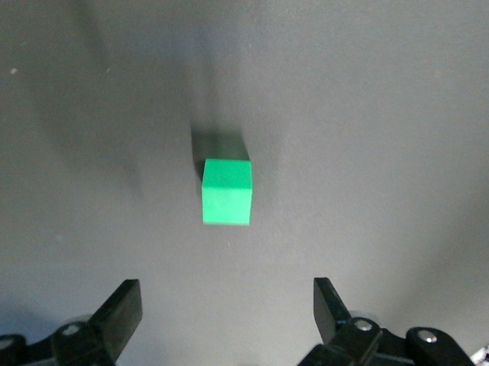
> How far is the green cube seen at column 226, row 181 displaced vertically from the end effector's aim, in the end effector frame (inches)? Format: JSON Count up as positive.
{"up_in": 2.4}
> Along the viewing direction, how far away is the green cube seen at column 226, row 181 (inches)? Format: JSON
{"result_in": 8.2}
